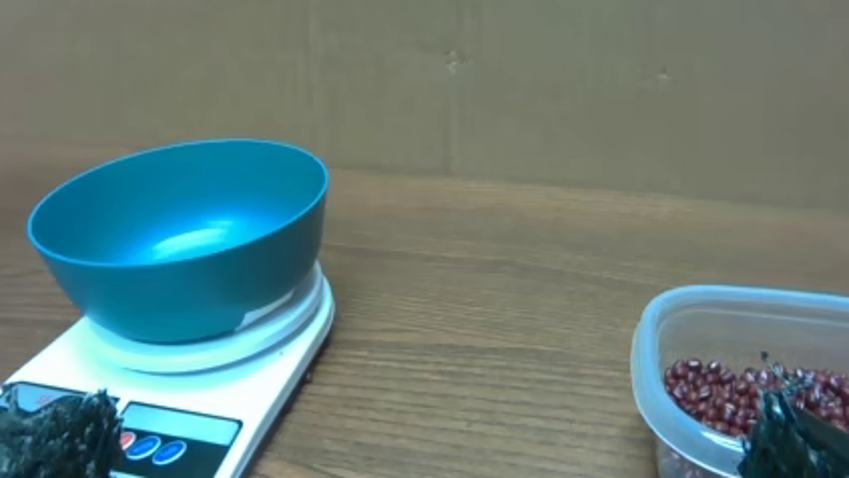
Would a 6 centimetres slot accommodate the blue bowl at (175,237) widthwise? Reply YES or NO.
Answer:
NO
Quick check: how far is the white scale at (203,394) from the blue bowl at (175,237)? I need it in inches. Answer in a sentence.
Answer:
Between the white scale at (203,394) and the blue bowl at (175,237), the distance is 5.7 inches.
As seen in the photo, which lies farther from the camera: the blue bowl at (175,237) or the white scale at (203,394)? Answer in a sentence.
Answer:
Comparing the blue bowl at (175,237) with the white scale at (203,394), the object at greater depth is the blue bowl.
